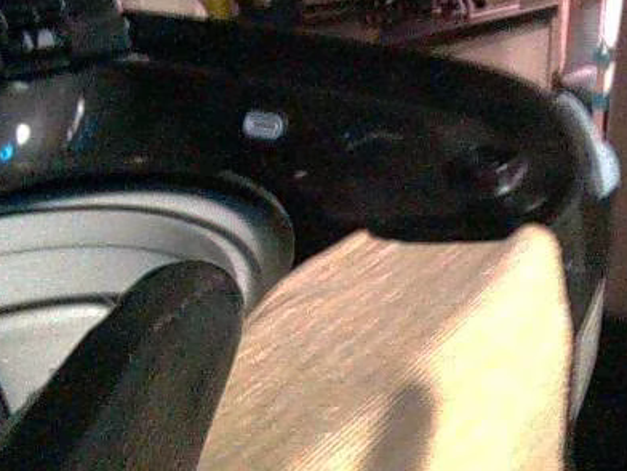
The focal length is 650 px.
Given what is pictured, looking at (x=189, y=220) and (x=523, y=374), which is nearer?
(x=523, y=374)

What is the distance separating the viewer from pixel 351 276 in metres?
0.27

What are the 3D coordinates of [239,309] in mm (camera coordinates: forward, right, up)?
(107, -12, -12)

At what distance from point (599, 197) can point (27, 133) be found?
0.39 meters

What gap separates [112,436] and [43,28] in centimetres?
47.9

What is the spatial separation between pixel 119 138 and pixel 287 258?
0.597ft

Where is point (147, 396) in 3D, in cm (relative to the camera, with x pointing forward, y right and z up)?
(7.3, -1.8, -1.7)

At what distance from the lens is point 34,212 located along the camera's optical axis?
1.674ft

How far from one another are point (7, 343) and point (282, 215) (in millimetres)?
278

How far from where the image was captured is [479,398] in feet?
0.65

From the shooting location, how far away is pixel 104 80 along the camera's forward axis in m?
0.50

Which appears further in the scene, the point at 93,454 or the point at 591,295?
the point at 591,295

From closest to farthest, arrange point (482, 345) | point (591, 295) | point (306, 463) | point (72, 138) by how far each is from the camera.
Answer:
point (306, 463), point (482, 345), point (591, 295), point (72, 138)

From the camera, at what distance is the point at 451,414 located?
0.18m

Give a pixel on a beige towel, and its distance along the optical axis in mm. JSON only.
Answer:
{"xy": [395, 433], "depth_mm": 168}

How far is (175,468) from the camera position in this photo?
0.08 m

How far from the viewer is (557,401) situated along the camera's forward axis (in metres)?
0.24

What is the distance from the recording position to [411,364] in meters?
0.19
